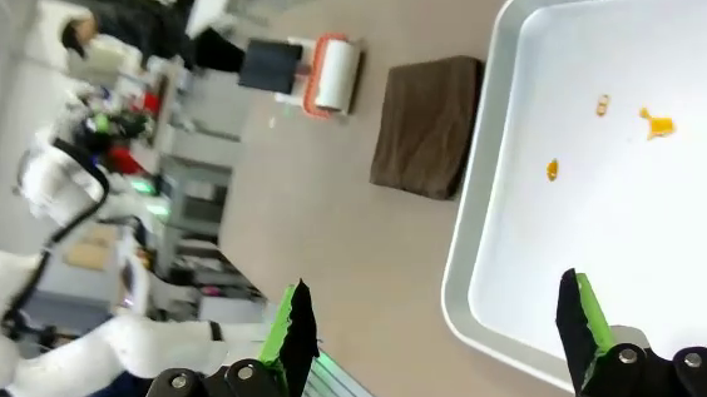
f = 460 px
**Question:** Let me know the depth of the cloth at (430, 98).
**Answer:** around 528 millimeters

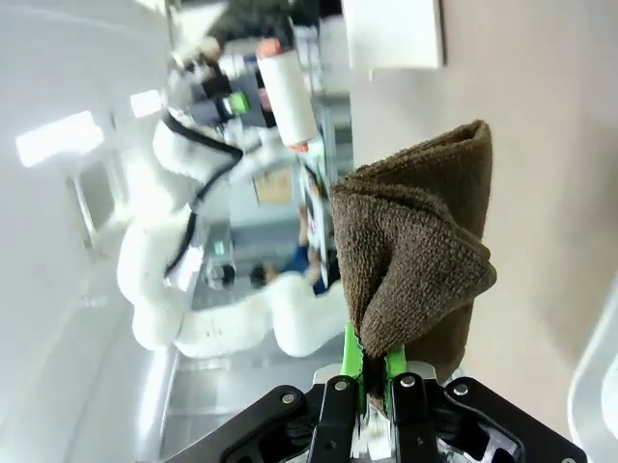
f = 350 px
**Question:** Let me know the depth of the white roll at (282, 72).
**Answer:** around 327 millimeters

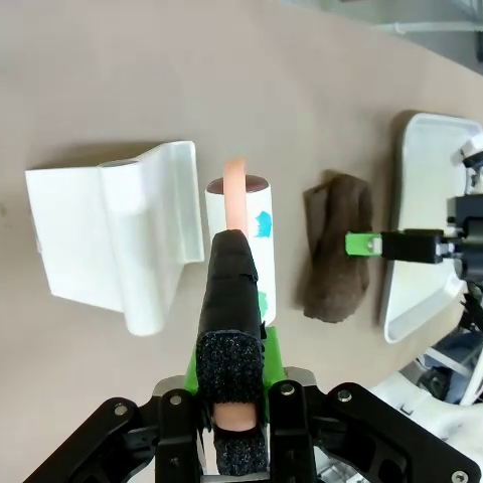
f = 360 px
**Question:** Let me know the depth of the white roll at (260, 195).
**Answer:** around 211 millimeters

